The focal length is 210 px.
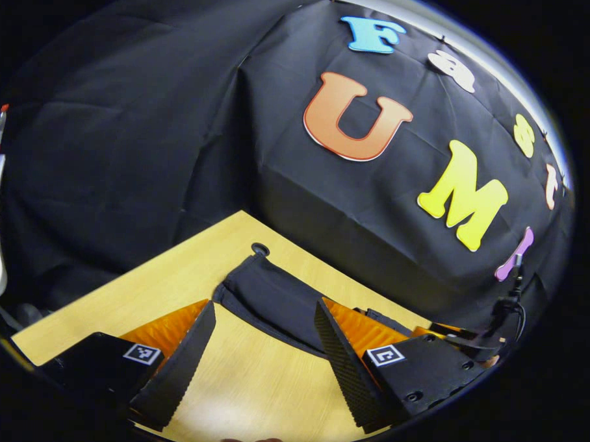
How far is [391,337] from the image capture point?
0.086 meters

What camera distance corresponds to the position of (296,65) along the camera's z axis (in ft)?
1.701

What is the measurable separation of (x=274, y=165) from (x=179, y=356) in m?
0.633

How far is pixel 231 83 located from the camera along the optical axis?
554 millimetres

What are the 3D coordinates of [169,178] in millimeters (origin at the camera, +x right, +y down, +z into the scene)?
(-433, -173, 614)

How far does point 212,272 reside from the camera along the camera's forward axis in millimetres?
435

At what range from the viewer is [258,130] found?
608mm

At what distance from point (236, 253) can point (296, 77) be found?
662 millimetres

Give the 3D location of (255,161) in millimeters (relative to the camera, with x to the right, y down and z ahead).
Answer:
(-129, -227, 656)

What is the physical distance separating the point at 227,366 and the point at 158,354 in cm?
29.2

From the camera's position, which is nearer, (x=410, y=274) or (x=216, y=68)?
(x=216, y=68)

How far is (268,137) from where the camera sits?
613 millimetres

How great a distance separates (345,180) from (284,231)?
0.281m

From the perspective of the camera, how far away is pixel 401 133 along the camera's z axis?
53.9cm

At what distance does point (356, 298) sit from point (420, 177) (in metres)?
0.475

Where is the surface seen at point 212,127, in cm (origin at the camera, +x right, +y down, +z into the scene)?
(-27.9, -37.7, 62.2)

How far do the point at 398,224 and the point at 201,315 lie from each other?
64.0cm

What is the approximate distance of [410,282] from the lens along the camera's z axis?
65.9 centimetres

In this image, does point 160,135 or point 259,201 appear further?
point 259,201

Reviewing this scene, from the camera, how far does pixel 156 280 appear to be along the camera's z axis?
334 mm
